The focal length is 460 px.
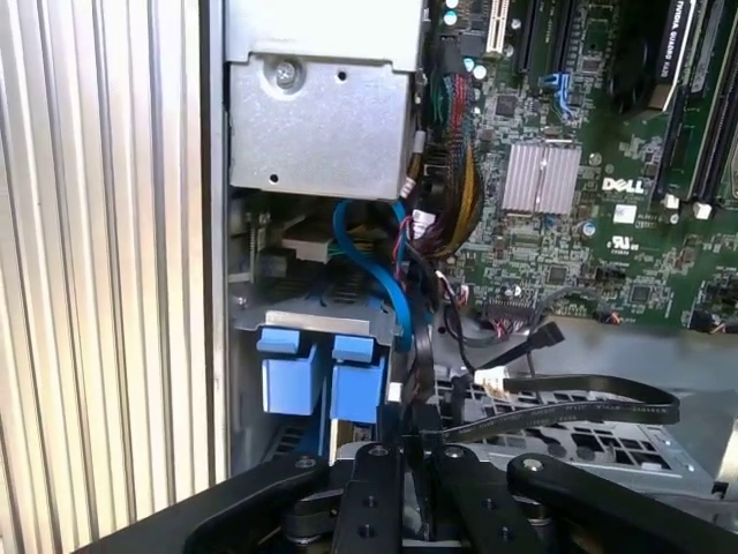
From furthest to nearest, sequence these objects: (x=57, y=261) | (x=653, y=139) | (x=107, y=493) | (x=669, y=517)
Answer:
(x=107, y=493)
(x=57, y=261)
(x=653, y=139)
(x=669, y=517)

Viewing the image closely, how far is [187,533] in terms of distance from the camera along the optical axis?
0.267 feet

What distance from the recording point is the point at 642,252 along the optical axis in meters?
0.302

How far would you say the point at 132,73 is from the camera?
12.68 inches

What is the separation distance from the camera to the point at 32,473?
420 mm

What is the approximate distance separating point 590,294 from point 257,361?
0.226 meters

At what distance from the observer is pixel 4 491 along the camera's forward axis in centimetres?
42.9

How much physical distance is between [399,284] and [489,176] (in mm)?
114

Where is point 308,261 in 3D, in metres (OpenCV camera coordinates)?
(-0.033, -0.011, 0.243)

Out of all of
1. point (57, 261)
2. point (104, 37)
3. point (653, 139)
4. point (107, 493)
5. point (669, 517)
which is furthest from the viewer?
point (107, 493)

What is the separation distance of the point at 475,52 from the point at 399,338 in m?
0.179

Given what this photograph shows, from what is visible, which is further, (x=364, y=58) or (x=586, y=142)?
(x=586, y=142)

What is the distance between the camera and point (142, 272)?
361 mm

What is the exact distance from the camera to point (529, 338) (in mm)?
306

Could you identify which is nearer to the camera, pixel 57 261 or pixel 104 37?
pixel 104 37

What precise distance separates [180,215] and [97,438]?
223mm

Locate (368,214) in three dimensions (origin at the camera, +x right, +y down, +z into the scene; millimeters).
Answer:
(-1, -38, 253)

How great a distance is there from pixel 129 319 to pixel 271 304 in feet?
0.756

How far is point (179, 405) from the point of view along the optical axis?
390 mm

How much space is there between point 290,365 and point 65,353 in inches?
11.66

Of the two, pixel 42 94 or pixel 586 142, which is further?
pixel 42 94

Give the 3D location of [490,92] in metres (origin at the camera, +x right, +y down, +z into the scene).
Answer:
(0.076, -0.118, 0.283)

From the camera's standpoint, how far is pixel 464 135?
0.221m
